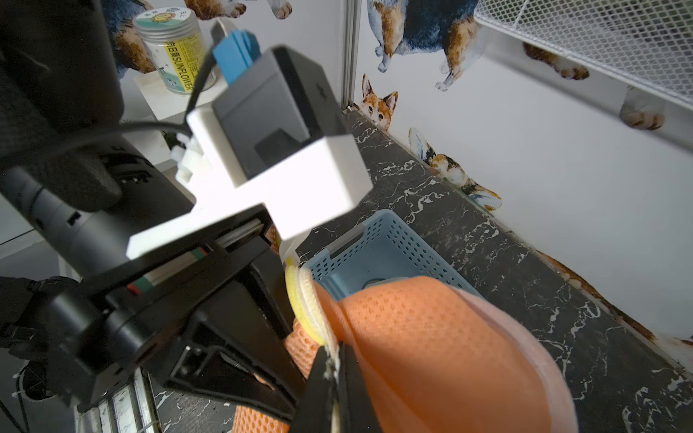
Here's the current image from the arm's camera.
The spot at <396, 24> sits 0.576 m from the camera.
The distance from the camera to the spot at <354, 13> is 0.644 m.
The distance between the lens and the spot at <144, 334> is 0.084 m.
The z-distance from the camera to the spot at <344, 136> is 0.087 m.
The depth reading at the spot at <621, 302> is 0.461 m.
